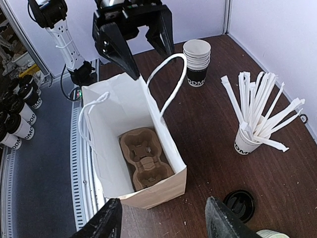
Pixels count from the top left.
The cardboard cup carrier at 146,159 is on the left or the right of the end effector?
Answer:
left
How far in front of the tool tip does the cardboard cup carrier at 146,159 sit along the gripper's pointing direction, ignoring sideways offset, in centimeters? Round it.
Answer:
~29 cm
